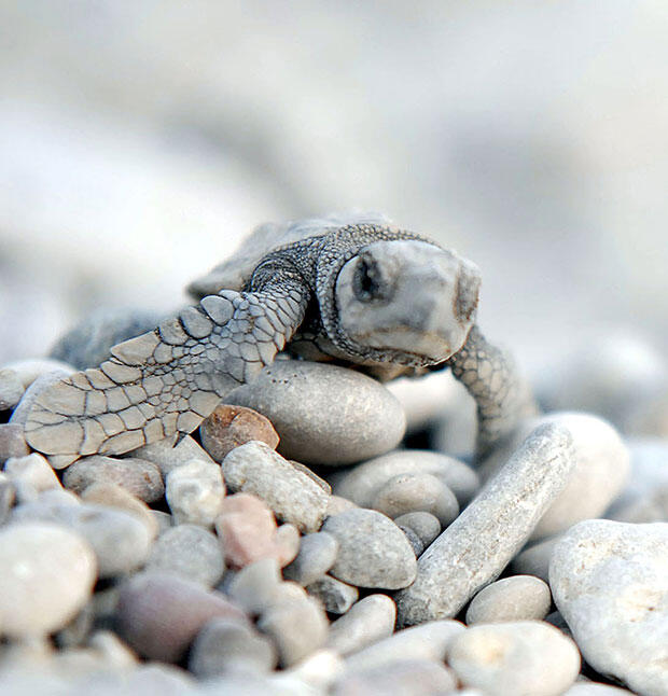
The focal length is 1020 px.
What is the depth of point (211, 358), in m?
0.131
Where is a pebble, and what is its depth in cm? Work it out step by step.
Position in the image: (488, 528)
Endpoints: (406, 625), (568, 431)
Size in pixels = sqrt((568 - 406)**2 + (625 - 431)**2) = 253 px
True size ~ 3.1 cm
Depth = focal length * true size / size in pixels = 1020 * 3.1 / 253 = 12.5 cm
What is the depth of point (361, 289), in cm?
13.1
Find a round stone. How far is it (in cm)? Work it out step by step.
Position in the image: (323, 412)
Endpoints: (235, 390), (403, 433)
Size in pixels = sqrt((403 - 235)**2 + (433 - 390)**2) = 173 px
True size ~ 2.4 cm
Depth = focal length * true size / size in pixels = 1020 * 2.4 / 173 = 14.2 cm
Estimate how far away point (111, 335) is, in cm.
17.4
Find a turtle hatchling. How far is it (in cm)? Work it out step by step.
Position in the image: (292, 315)
Endpoints: (38, 397), (477, 289)
Size in pixels = sqrt((477 - 38)**2 + (397 - 289)**2) = 452 px
True size ~ 5.9 cm
Depth = focal length * true size / size in pixels = 1020 * 5.9 / 452 = 13.3 cm
